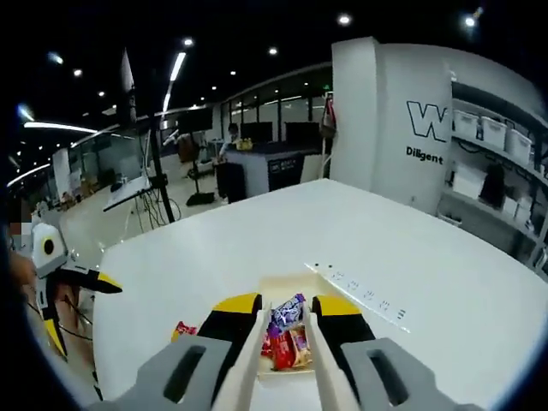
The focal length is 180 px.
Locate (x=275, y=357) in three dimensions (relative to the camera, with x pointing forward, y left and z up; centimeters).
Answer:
(20.2, 1.4, -20.9)

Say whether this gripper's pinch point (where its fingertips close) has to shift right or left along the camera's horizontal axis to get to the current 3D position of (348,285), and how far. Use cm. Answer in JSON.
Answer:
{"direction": "right", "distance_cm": 12.8}

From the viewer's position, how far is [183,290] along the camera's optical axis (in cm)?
33.4

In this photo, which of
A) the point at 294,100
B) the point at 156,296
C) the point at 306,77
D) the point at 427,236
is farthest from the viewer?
the point at 294,100

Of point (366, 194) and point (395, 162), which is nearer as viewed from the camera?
point (366, 194)

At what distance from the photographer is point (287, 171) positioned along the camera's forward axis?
235.2 cm

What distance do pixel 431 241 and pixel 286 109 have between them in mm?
4100

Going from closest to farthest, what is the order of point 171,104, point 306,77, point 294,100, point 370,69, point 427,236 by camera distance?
1. point 427,236
2. point 370,69
3. point 306,77
4. point 294,100
5. point 171,104

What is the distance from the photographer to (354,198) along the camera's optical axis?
80.1 cm

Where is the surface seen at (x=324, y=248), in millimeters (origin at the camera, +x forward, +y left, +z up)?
(477, -107, -94)

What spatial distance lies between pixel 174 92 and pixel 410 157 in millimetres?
5636

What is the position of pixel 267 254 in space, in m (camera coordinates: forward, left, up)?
(0.460, 0.044, -0.105)

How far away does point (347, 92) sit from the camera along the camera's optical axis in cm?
196.1

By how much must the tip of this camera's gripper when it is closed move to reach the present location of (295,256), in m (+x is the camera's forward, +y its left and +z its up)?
(0.323, -0.017, -0.052)

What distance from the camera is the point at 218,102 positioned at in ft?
15.853

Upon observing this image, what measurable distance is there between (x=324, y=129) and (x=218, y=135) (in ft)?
13.986

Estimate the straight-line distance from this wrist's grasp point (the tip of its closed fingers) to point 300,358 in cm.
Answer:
17.0

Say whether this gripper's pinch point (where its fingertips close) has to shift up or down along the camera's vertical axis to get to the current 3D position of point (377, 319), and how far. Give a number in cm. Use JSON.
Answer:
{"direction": "down", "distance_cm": 14.5}

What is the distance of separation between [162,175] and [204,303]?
2.480 ft

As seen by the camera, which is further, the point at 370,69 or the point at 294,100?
the point at 294,100

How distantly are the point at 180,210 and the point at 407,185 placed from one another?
3.329 m

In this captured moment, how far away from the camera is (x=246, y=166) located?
8.108 ft

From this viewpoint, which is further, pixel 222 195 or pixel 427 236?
pixel 222 195

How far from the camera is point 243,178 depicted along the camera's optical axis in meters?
2.617

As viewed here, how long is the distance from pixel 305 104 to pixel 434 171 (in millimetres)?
2810

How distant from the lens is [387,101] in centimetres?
180.5

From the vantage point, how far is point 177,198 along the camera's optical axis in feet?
9.661
